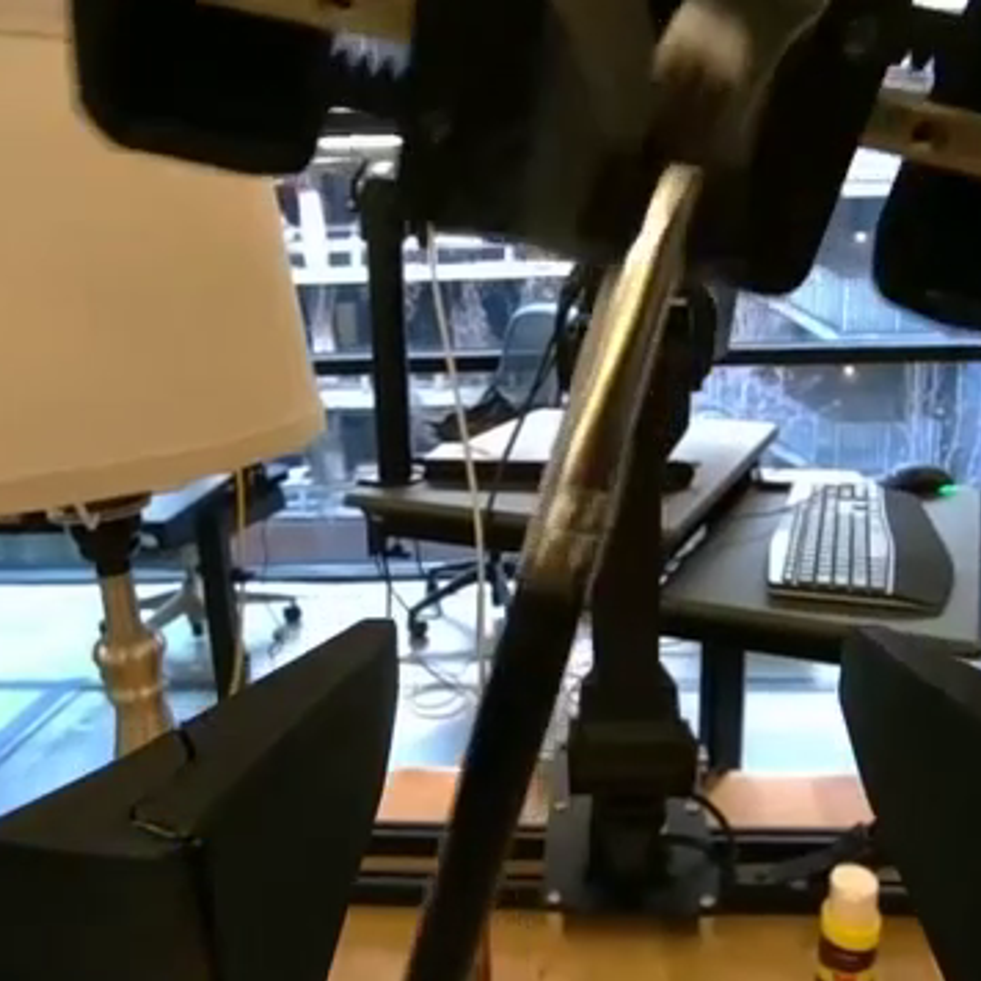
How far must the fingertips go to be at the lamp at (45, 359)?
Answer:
34.7 cm
